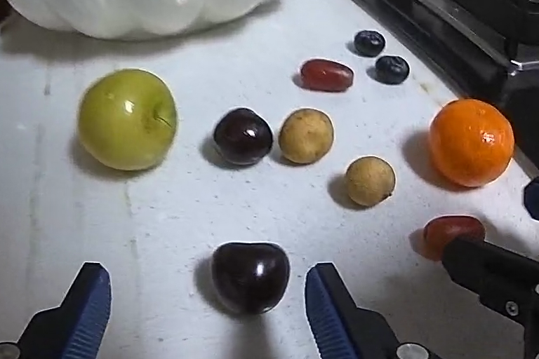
**Which one is physically more compact, the orange at (471, 141) or the dark cherry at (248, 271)?**
The dark cherry

**Keeping the apple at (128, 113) where it is, which way must the orange at (471, 141) be moved to reach it, right or left?**
Left

**Is the dark cherry down or up from the orange at (471, 141), going by the image?**
Down

**Can you confirm whether the apple is narrower than 1 inch? Reply YES or NO.**
NO

**Someone wants to drag the orange at (471, 141) to the dark cherry. Do they drag it right or left in the picture?**
Left

